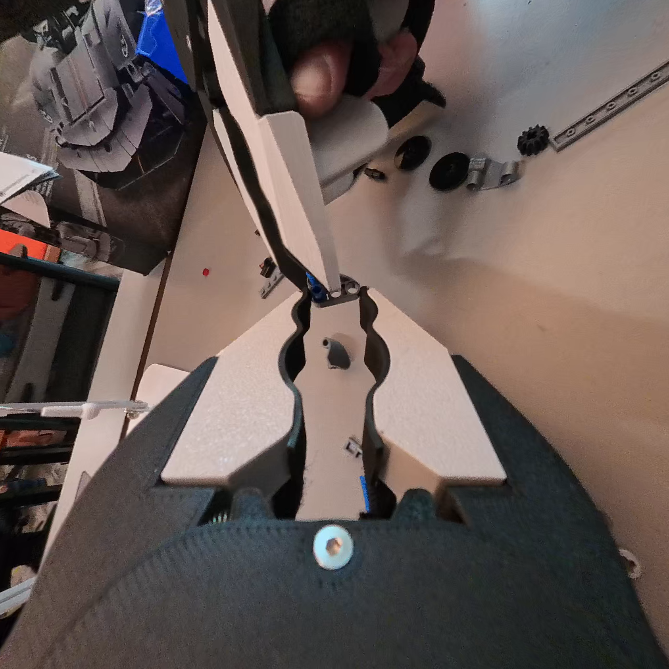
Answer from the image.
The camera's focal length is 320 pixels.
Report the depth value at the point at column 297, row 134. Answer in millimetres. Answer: Approximately 107 millimetres
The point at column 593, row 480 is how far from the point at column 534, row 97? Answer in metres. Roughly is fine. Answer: Approximately 0.19 metres
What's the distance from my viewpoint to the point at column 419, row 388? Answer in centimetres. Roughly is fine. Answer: Approximately 8 centimetres
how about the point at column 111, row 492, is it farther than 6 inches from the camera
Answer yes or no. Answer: No
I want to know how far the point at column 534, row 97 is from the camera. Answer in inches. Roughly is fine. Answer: Approximately 6 inches
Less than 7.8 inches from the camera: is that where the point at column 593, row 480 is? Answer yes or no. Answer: Yes
